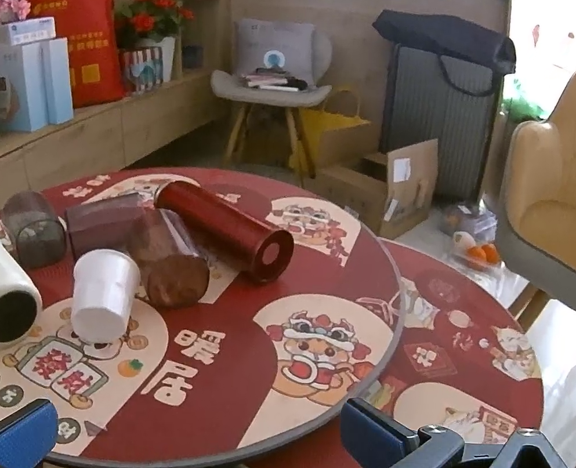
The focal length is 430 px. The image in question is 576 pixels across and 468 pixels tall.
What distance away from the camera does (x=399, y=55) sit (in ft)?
5.370

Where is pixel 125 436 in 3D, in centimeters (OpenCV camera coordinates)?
(-11.4, 14.5, 26.9)

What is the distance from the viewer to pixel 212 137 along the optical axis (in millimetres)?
2102

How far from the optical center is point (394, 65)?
166.7 cm

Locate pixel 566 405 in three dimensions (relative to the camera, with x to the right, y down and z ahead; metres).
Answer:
(0.907, 0.475, 1.077)

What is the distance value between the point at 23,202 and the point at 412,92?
158.1 centimetres

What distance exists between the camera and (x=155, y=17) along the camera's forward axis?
53.15 inches

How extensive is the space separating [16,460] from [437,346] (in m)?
0.488

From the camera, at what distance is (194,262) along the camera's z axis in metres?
0.393

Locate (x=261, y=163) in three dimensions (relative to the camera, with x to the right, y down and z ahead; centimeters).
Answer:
(-11.9, -33.1, 202.6)

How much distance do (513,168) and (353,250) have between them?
0.384 metres

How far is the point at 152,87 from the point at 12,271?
4.092ft

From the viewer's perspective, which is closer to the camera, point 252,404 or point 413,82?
point 252,404

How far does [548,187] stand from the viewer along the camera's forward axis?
823 mm

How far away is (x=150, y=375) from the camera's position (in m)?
0.328

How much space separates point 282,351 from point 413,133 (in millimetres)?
1567

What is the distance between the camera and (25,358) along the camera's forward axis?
0.317 m

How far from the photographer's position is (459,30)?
5.069 ft

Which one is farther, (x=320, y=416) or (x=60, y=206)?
(x=60, y=206)

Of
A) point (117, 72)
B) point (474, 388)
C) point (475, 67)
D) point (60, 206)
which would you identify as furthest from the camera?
point (475, 67)

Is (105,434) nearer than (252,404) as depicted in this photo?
Yes

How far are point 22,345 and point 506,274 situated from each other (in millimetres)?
1471

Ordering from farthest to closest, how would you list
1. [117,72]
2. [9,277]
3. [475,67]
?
1. [475,67]
2. [117,72]
3. [9,277]
